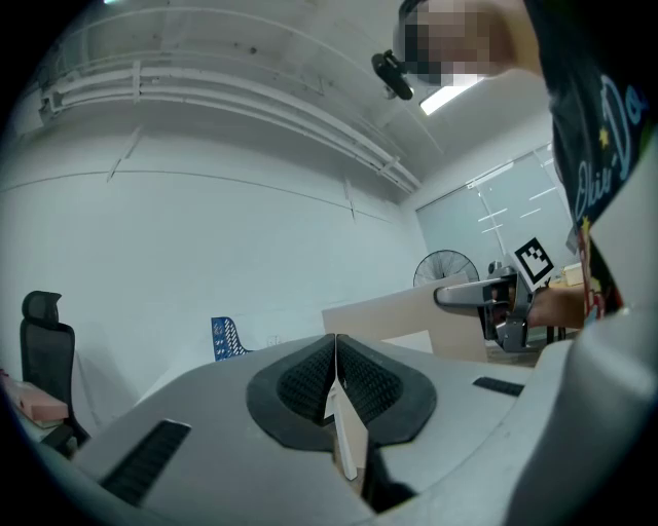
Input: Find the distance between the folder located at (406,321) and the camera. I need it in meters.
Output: 0.212 meters.
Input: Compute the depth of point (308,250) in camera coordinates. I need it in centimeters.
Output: 134.1 centimeters.
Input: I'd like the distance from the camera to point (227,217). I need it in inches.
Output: 39.4 inches.
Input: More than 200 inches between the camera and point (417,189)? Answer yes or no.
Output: No.
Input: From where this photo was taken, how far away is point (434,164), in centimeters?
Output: 210.9 centimeters.
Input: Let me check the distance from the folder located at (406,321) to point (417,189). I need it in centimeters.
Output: 296.4 centimeters.
